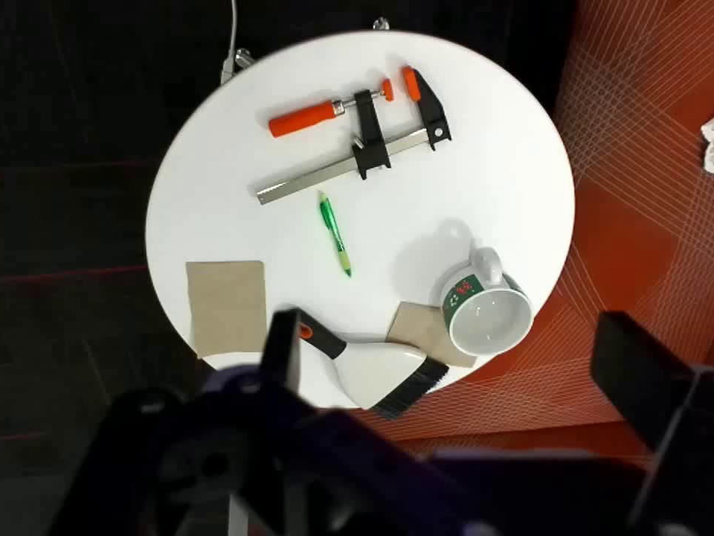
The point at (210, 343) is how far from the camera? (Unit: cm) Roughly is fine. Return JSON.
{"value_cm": 82}
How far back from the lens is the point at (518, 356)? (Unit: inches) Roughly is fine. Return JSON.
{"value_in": 52}
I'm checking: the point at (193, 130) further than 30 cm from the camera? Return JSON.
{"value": true}
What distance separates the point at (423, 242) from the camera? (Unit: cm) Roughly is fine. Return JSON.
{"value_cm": 77}
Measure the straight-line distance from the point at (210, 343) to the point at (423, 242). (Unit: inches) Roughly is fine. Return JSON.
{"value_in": 14}
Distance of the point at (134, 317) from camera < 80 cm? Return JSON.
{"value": false}
